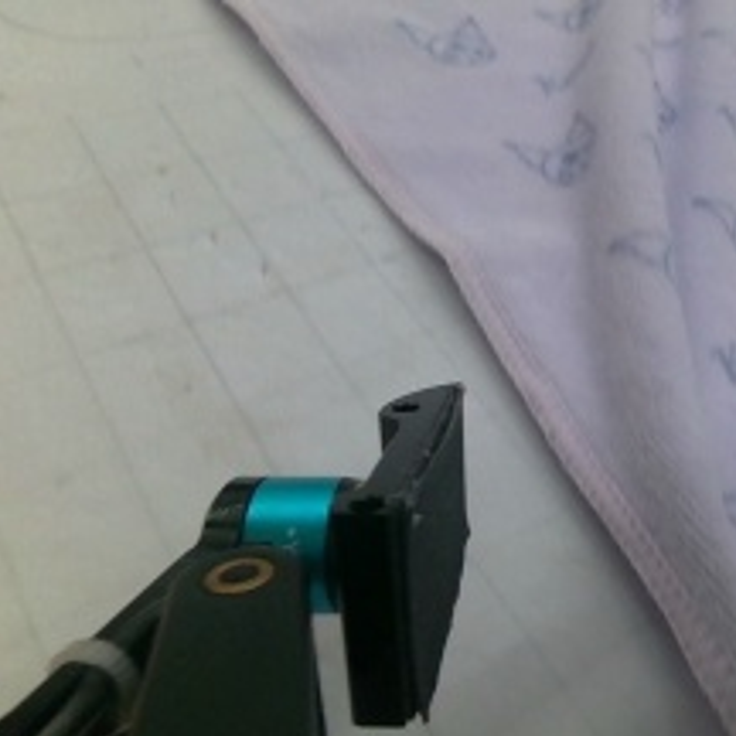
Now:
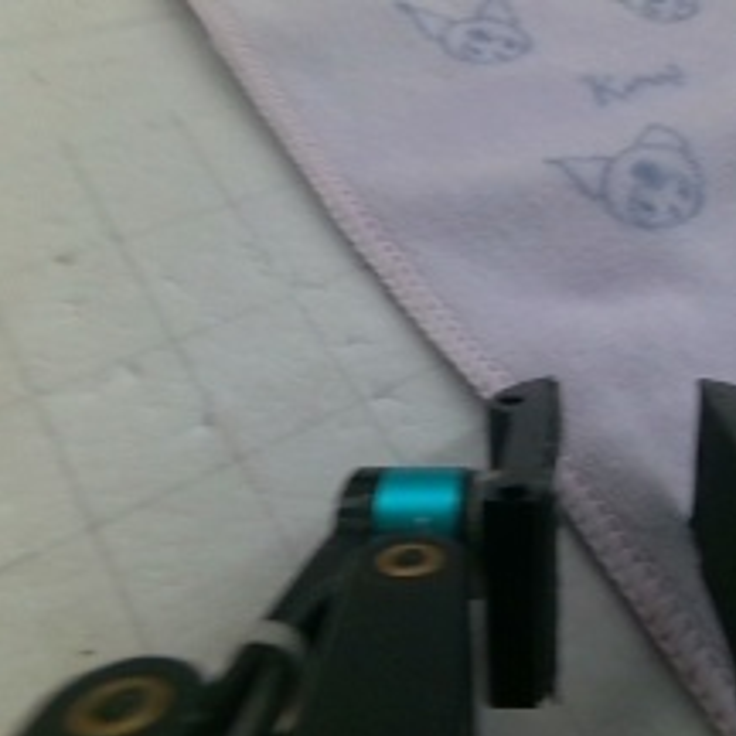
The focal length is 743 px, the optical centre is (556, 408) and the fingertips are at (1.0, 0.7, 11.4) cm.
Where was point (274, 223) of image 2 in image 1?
[308, 158]
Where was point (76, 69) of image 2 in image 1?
[164, 57]
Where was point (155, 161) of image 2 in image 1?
[222, 115]
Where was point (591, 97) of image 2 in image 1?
[540, 91]
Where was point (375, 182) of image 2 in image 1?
[381, 138]
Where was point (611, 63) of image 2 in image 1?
[551, 65]
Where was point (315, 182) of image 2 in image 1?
[336, 134]
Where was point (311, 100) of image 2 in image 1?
[334, 83]
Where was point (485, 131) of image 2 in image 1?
[462, 109]
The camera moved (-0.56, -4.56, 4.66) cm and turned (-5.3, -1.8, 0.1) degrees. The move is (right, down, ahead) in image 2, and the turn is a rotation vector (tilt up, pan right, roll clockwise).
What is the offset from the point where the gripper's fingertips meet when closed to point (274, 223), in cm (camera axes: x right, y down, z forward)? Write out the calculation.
In image 1: (308, 158)
Lens distortion: small
Corrected for the turn = (308, 158) rotated by (5.3, 1.8, -0.1) degrees = (325, 82)
Disparity in y = 82 − 223 = -141 px
Pixels from centre = 82 − 408 = -326 px
Depth = (focal length × move down − pixels from centre × move ahead) / disparity = (743 × (-4.56) − (-326) × 4.66) / (-141) = (-3388.08 − (-1519.16)) / (-141) = -1868.92 / (-141) = 13.3 cm
Right of the camera = (x − centre x) × depth / focal length = (274 − 556) × 13.3 / 743 = -5.0 cm
Down from the camera = (y − centre y) × depth / focal length = (223 − 408) × 13.3 / 743 = -3.3 cm
From the fingertips = (right, down, depth) − fingertips = (-5.0, -3.3, 13.3) − (1.0, 0.7, 11.4) = (-6.0, -4.0, 1.9) cm
Is that point where the fingertips would close? no
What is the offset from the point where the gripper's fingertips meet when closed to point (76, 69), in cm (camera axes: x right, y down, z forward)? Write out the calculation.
In image 1: (164, 57)
Lens distortion: small
Corrected for the turn = (164, 57) rotated by (5.3, 1.8, -0.1) degrees = (174, -24)
Disparity in x = 174 − 76 = 98 px
Pixels from centre = 174 − 556 = -382 px
Depth = (focal length × move right − pixels from centre × move ahead) / disparity = (743 × (-0.56) − (-382) × 4.66) / 98 = (-416.08 − (-1780.12)) / 98 = 1364.04 / 98 = 13.9 cm
Right of the camera = (x − centre x) × depth / focal length = (76 − 556) × 13.9 / 743 = -9.0 cm
Down from the camera = (y − centre y) × depth / focal length = (69 − 408) × 13.9 / 743 = -6.3 cm
From the fingertips = (right, down, depth) − fingertips = (-9.0, -6.3, 13.9) − (1.0, 0.7, 11.4) = (-10.0, -7.0, 2.5) cm
Is that point where the fingertips would close? no
